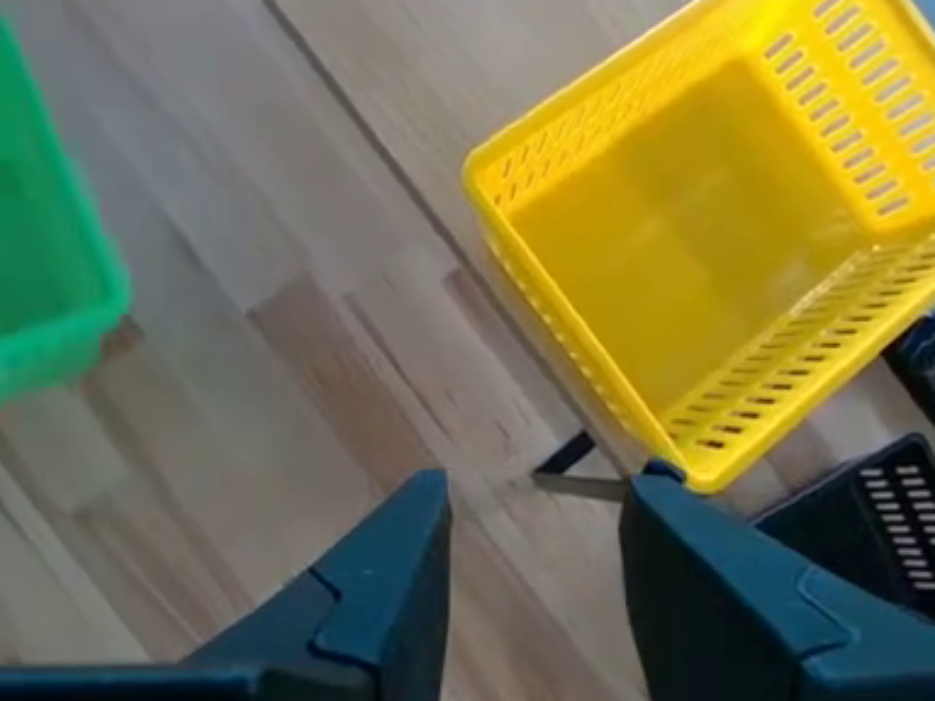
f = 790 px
How far ahead, along the approach direction, is the yellow basket at (768,181) from the gripper fingers?
Answer: 7.9 in
How far to go forward till I'm level with the black basket at (875,524)?
Answer: 10.6 in
Which way must you shift to be aligned with the black basket at (875,524): left or right?
Answer: right
